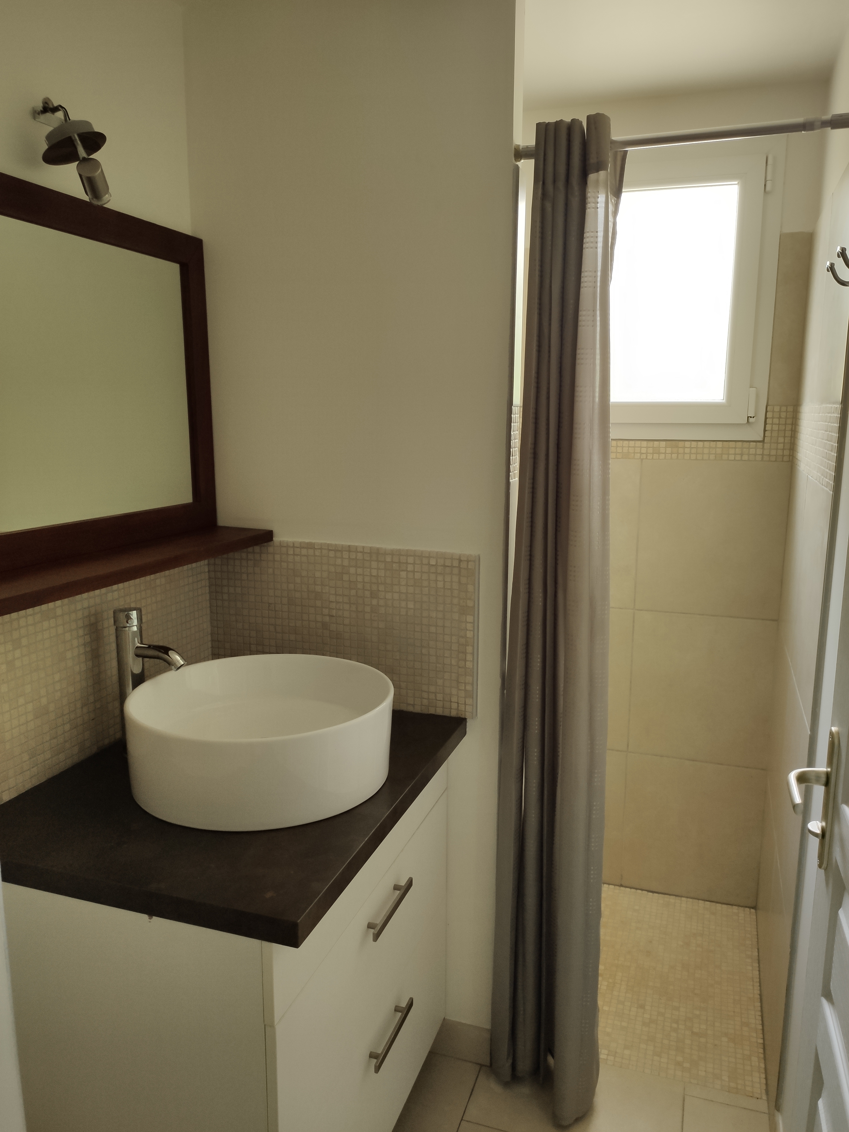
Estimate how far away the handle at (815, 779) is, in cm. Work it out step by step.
Edge pixels: (834, 727), (820, 868)
Actual span ≈ 19.9 cm
Span in the image = sqrt((834 - 820)^2 + (868 - 727)^2) = 142 px
Focal length ≈ 850 px
Distance from the camera = focal length * actual span / span in the image = 850 * 19.9 / 142 = 119.1 cm
